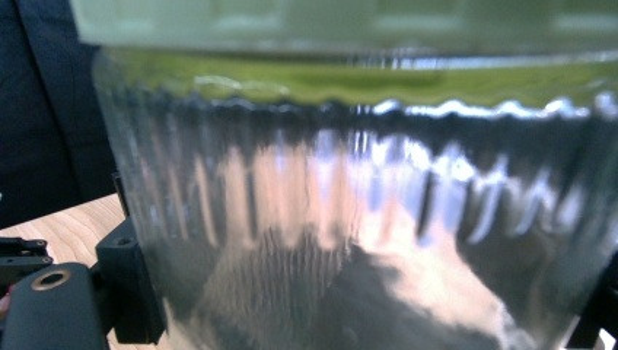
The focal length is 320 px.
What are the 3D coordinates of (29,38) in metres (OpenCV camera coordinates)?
(-0.787, -0.385, 0.891)

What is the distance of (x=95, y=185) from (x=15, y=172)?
8.77 inches

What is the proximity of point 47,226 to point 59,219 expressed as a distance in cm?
1.7

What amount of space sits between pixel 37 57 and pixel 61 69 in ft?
0.198

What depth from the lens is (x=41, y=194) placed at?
1.016 m

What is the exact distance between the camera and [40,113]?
0.959 meters

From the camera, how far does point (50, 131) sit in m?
0.991

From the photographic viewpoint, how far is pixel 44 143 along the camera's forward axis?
3.240 ft

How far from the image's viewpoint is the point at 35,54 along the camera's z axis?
2.986 feet

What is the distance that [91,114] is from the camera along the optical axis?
1.047 metres

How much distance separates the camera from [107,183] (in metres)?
1.156

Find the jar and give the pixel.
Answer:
(350,212)

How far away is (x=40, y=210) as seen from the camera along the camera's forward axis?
1.020 metres

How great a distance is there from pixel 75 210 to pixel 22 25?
0.781 metres

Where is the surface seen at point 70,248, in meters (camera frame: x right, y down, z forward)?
(-0.285, 0.089, 0.377)
